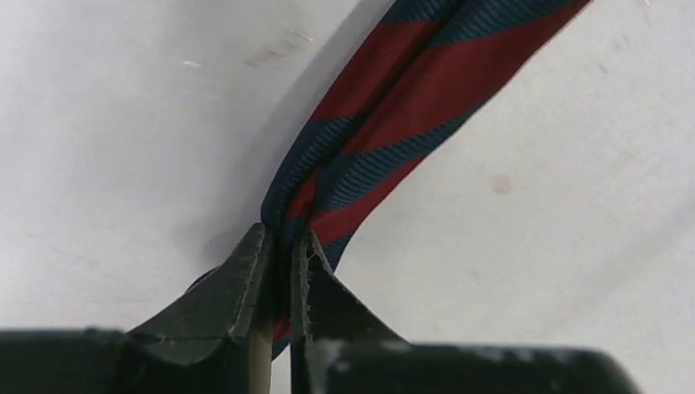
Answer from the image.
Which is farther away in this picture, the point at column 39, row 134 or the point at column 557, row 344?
point at column 557, row 344
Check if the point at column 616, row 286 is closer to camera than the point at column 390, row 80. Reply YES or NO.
NO
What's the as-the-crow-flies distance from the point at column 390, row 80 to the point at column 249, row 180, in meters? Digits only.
0.050
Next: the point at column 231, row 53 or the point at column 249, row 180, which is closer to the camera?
point at column 231, row 53
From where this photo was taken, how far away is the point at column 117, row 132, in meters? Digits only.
0.139
